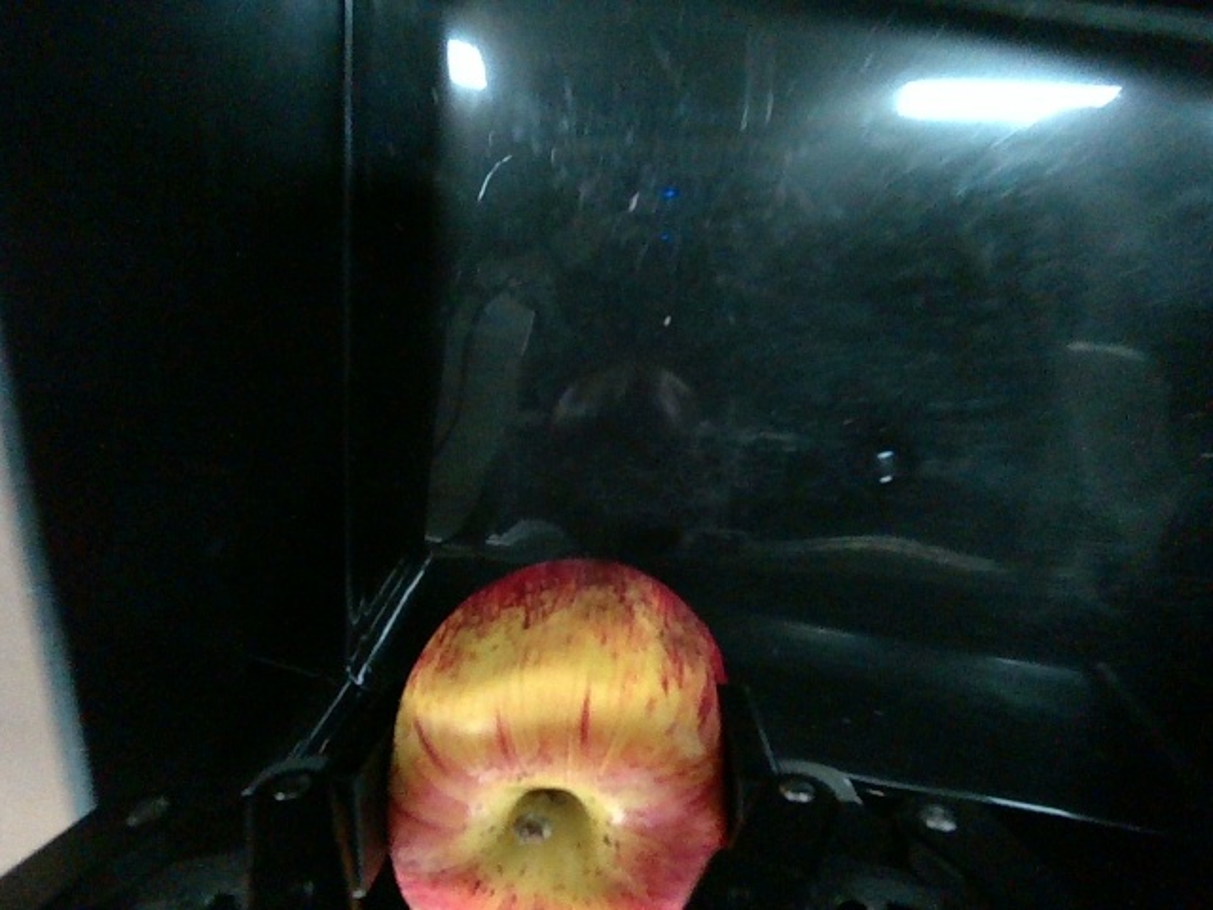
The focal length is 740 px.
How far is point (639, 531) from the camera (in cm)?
21.6
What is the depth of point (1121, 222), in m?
0.169
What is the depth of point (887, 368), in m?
0.189
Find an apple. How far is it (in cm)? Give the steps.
Location: (558, 778)
Opposite edges: (395, 734), (719, 734)
Apparent size = 719 - 395 = 324 px
True size ≈ 5.5 cm
Distance from the camera = focal length × true size / apparent size = 740 × 5.5 / 324 = 12.6 cm
